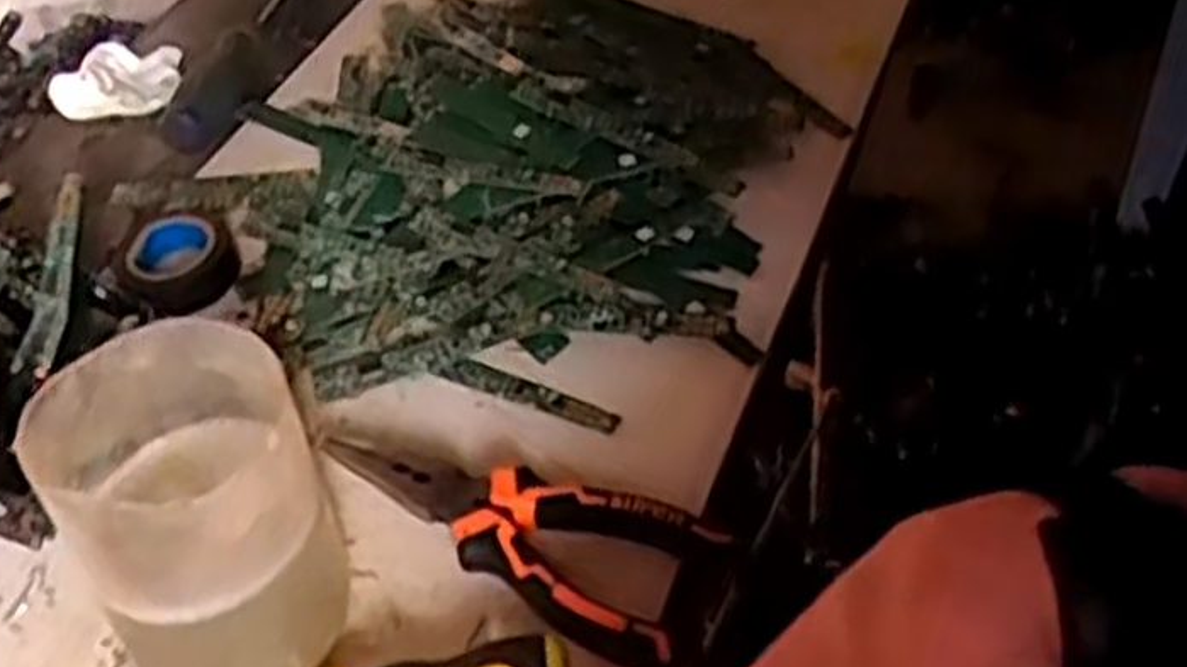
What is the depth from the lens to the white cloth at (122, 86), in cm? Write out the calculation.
Edges: (47, 87), (182, 76)
Real size parallel to the image plane ≈ 7.5 cm
Size in pixels = √((182 − 47)² + (87 − 76)²) = 135 px
Focal length ≈ 1280 px
Depth = focal length × real size ÷ size in pixels = 1280 × 7.5 ÷ 135 = 71.1 cm
